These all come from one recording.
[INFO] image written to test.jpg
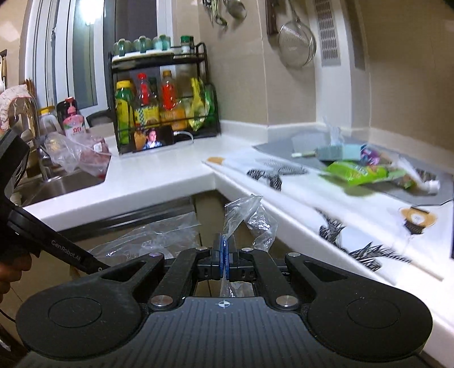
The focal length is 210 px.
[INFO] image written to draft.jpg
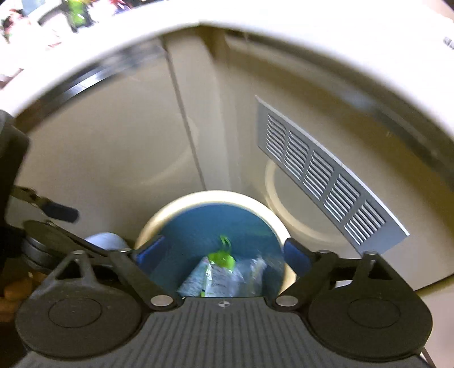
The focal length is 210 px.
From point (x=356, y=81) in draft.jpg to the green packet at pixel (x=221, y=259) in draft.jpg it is 47 centimetres.
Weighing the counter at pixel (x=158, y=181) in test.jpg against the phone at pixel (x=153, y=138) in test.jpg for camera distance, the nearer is the counter.
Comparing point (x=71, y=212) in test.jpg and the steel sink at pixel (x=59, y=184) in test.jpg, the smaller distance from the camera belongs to point (x=71, y=212) in test.jpg.
